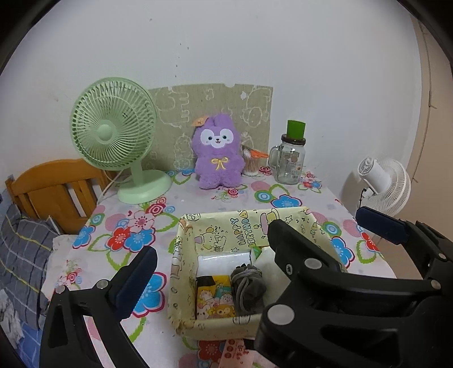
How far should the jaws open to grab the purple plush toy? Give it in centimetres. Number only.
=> 12
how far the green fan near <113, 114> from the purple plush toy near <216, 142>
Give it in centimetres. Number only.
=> 27
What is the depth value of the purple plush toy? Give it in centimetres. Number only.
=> 45
